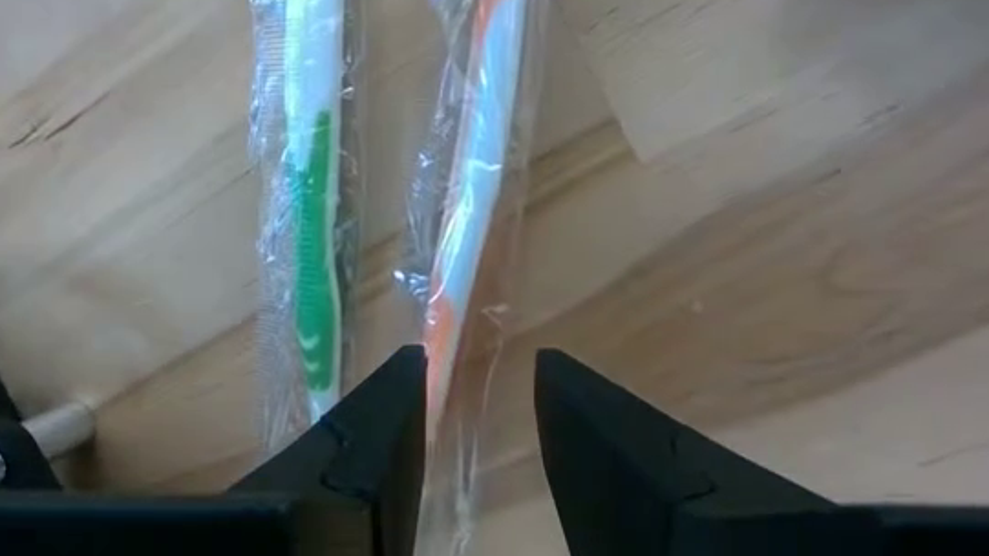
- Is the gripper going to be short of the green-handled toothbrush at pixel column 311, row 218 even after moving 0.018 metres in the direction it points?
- yes
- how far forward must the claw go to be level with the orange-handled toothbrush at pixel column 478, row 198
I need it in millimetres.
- about 27 millimetres
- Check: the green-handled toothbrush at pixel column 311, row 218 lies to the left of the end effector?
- yes
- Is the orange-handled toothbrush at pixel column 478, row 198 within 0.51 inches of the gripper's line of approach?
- no
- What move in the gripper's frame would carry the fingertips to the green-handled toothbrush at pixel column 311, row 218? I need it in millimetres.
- 34 millimetres to the left, then 23 millimetres up, then 30 millimetres forward
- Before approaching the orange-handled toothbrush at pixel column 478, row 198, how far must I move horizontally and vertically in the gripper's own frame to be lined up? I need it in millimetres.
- 2 millimetres to the right, then 28 millimetres up
